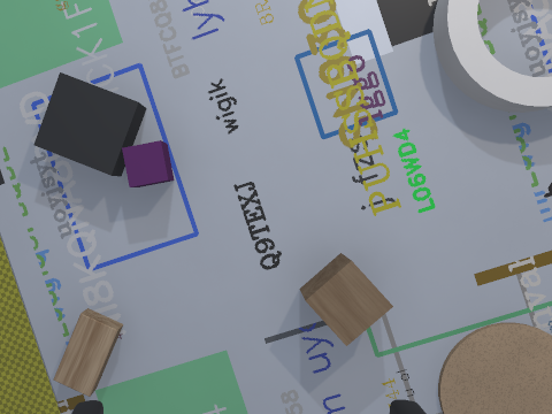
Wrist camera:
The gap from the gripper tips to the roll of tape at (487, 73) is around 276 millimeters.
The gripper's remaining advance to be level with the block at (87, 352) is 208 millimeters.
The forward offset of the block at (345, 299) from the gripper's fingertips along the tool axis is 180 millimeters.
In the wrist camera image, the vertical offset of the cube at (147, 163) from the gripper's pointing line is 26 millimeters up.
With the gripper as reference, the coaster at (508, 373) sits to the right.
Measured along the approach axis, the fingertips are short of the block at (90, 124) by 226 millimeters.
